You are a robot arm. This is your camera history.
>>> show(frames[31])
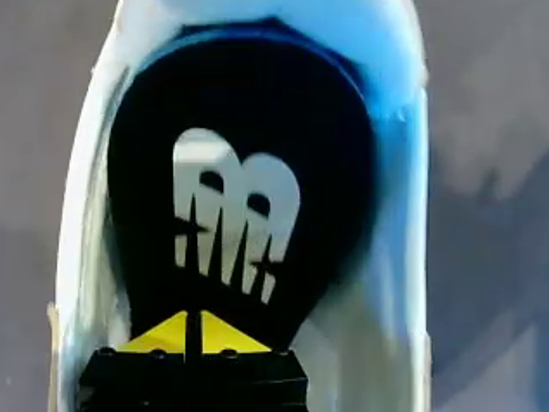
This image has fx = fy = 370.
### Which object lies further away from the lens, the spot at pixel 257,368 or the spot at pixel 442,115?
I'd go with the spot at pixel 442,115.

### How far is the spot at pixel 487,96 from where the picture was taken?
About 0.167 meters.

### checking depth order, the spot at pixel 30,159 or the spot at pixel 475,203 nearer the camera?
Should be the spot at pixel 30,159.

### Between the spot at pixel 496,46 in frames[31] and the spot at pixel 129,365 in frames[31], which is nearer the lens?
The spot at pixel 129,365 in frames[31] sits closer.

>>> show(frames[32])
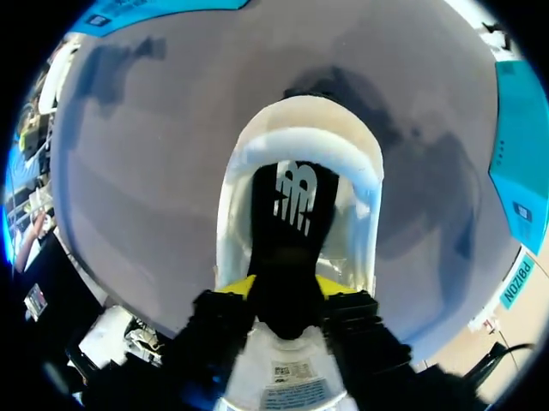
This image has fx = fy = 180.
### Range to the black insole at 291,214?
Looks like 0.129 meters.

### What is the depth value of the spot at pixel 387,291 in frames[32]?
About 0.216 meters.

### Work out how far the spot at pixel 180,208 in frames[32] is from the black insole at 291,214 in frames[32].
I'd say 0.131 meters.

